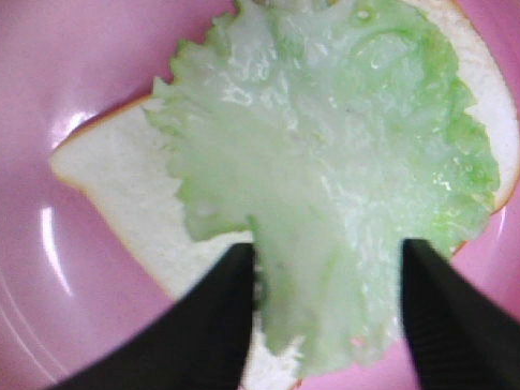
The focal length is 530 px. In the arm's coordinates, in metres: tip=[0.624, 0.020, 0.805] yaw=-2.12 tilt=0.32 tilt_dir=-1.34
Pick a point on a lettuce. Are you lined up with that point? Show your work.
Lettuce: pixel (320, 131)
Spot straight below the gripper: (305, 245)
Error right in the image ~ 0.008 m
Error up in the image ~ 0.029 m
Image right, in the arm's axes = (cos(yaw), sin(yaw)) = (cos(-2.12), sin(-2.12)) = (-0.522, -0.853)
Image up, in the arm's axes = (-sin(yaw), cos(yaw)) = (0.853, -0.522)
Move = error right * image right + error up * image up = 0.008 * (-0.522, -0.853) + 0.029 * (0.853, -0.522) = (0.021, -0.022) m
New position = tip + move = (0.624, 0.020) + (0.021, -0.022) = (0.645, -0.002) m
Distance to move = sqrt(0.021**2 + (-0.022)**2) = 0.030 m
Lined up (within 0.02 m)? 0.030 >= 0.02, so no
